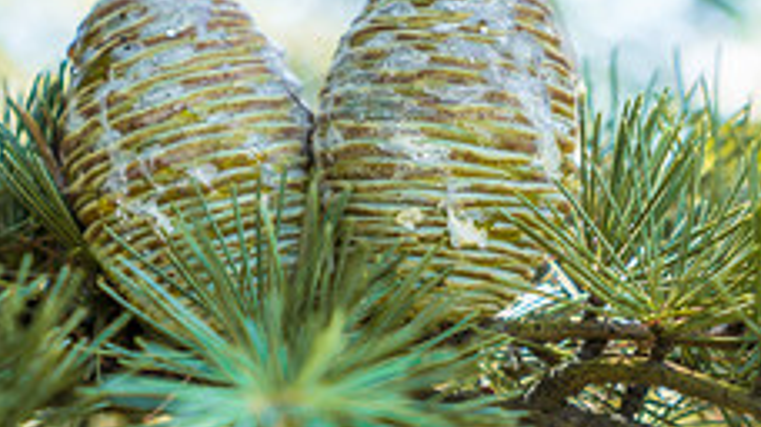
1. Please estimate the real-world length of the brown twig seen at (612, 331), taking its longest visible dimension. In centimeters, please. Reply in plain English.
Estimated 5.3 cm.
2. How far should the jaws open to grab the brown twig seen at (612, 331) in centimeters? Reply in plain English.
Just about 0.4 cm.
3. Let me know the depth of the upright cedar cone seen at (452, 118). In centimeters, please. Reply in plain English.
That's 41.5 cm.
